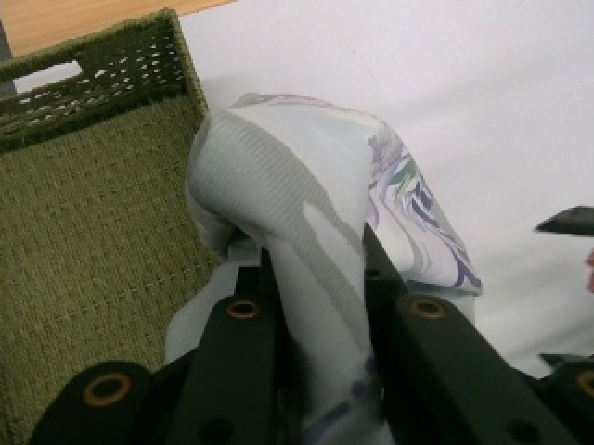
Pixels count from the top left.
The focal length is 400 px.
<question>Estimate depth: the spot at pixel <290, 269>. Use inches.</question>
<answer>2.9 in</answer>
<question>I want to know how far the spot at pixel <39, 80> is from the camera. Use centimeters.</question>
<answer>38.9 cm</answer>
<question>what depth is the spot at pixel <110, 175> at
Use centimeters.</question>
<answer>38.5 cm</answer>
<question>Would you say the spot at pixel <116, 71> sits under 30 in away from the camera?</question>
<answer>Yep</answer>
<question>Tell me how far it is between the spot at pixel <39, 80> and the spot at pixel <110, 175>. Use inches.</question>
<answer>4.9 in</answer>
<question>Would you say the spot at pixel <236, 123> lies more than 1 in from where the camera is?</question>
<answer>Yep</answer>
